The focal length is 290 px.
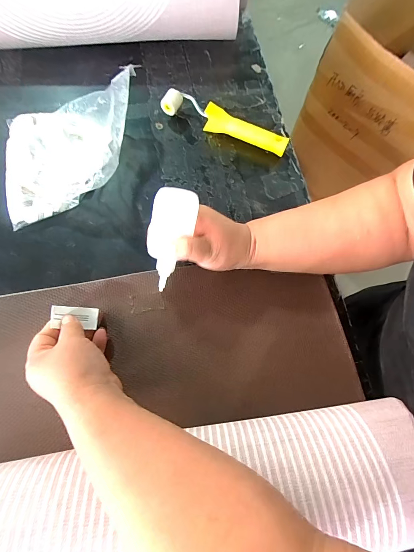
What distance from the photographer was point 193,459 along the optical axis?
0.20m

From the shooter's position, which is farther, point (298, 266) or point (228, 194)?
point (228, 194)

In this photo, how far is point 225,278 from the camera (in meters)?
0.36

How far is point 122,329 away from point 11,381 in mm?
137

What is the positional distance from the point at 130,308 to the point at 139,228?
0.392 ft

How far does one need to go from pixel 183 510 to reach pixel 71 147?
1.479 ft

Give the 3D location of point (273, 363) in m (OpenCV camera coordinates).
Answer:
(0.080, 0.105, 0.338)

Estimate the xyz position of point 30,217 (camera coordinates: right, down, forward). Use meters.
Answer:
(-0.243, -0.080, 0.392)

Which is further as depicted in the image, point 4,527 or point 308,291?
point 308,291

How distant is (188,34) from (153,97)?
141 mm

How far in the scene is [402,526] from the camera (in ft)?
0.74

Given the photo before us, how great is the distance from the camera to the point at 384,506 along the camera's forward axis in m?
0.23

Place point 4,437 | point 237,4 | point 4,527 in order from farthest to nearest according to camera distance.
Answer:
point 237,4 > point 4,437 > point 4,527

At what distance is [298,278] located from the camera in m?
0.37

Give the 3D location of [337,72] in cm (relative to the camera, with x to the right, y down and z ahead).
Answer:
(34.7, -54.1, 77.0)

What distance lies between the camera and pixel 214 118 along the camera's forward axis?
17.16 inches

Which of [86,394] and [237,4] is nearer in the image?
[86,394]

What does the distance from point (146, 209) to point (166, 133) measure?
142 millimetres

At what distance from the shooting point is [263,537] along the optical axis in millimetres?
159

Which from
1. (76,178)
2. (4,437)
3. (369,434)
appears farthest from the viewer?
(76,178)

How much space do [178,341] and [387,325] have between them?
0.814 ft

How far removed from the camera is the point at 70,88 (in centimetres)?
48.4

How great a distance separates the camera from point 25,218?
0.39 m
